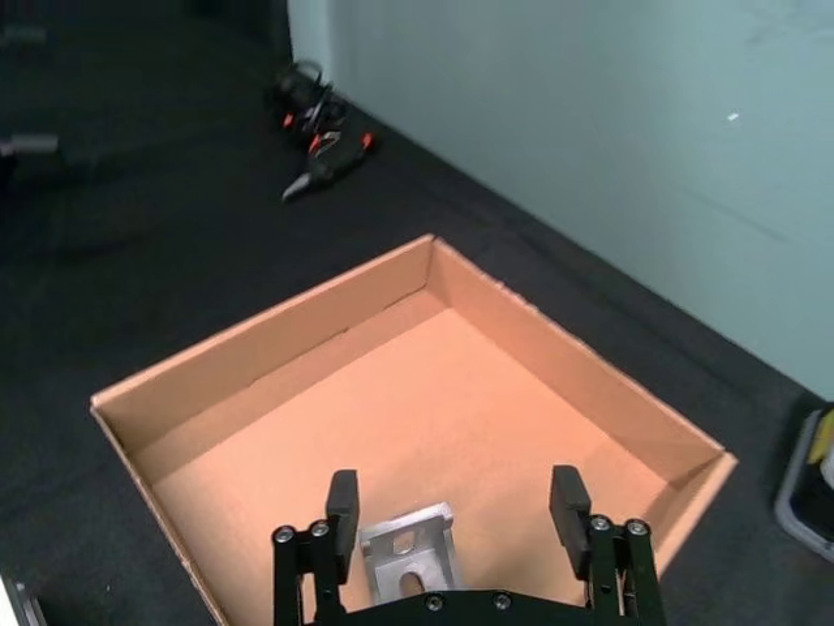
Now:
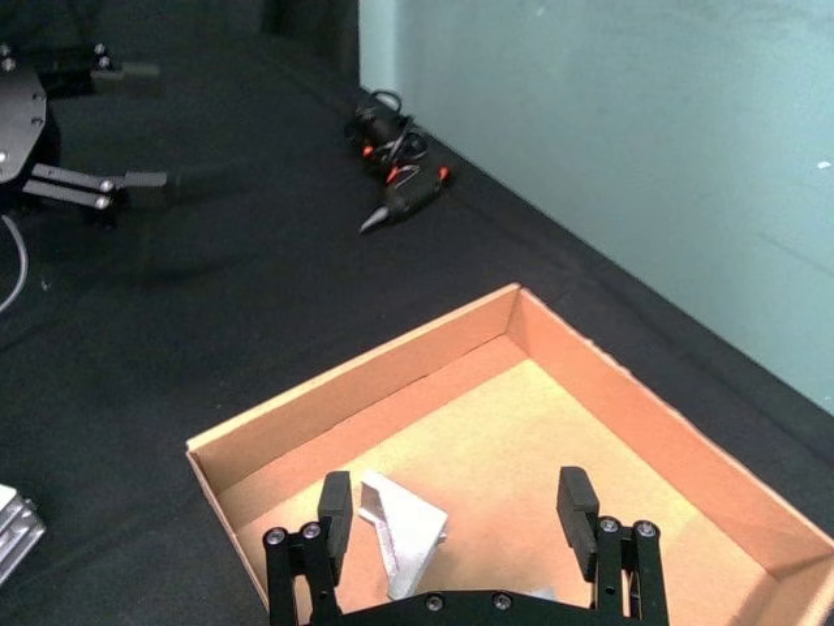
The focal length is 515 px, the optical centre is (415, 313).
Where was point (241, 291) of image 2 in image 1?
[160, 262]
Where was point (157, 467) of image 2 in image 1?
[70, 432]
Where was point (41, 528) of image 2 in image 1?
out of view
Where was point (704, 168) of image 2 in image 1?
[627, 128]
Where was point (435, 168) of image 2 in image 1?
[358, 136]
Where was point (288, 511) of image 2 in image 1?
[205, 464]
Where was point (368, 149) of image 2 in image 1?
[288, 119]
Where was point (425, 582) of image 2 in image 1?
hidden
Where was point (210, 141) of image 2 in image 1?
[128, 119]
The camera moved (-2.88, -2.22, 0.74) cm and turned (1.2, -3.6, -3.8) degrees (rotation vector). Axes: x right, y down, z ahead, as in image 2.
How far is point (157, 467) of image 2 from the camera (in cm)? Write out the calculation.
Match in image 1: (70, 432)
Lens distortion: small
With the camera's turn undone = (70, 432) rotated by (-1.2, 3.6, 3.8) degrees = (107, 417)
Disparity in x = 107 - 157 = -50 px
Pixels from centre = 107 - 415 = -308 px
Depth = (focal length * move right - pixels from centre * move ahead) / disparity = (515 * (-2.88) - (-308) * 0.74) / (-50) = (-1483.2 - (-227.92)) / (-50) = -1255.28 / (-50) = 25.1 cm
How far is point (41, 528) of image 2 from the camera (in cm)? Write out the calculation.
Match in image 1: out of view, so can't triangulate
Depth ~ 21.7 cm
